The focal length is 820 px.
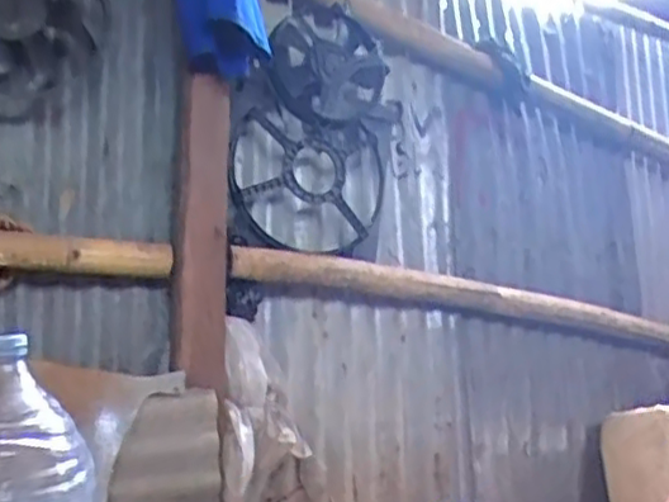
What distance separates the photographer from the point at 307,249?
6.224 ft

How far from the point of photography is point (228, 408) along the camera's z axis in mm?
1666

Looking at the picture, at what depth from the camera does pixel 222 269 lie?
179.4 centimetres

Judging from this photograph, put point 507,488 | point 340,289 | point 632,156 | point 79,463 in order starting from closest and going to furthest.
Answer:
point 79,463, point 340,289, point 507,488, point 632,156

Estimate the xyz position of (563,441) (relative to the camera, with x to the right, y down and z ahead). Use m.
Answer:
(0.604, 0.504, 2.164)

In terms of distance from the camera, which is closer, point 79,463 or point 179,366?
point 79,463

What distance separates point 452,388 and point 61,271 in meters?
0.975

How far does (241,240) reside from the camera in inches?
68.44

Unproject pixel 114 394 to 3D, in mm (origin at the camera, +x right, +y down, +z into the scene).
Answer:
(-444, 290, 1646)

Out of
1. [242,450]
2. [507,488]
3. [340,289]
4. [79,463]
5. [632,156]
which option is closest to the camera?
[79,463]

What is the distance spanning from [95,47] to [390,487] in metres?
1.243

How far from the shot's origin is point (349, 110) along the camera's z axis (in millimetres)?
1802

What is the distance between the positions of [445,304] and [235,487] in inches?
26.71

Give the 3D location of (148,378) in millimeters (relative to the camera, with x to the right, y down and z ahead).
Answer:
(-373, 256, 1641)

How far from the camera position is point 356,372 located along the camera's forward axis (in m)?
1.926

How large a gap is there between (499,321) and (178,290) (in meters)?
0.849

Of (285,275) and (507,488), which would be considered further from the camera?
(507,488)

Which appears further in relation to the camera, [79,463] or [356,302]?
[356,302]

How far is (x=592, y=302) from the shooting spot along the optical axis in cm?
237.3

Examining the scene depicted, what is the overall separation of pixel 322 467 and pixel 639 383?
1012 millimetres

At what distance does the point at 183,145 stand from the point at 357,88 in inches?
15.85

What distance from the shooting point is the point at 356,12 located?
1.827m

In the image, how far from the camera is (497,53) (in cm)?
223.1
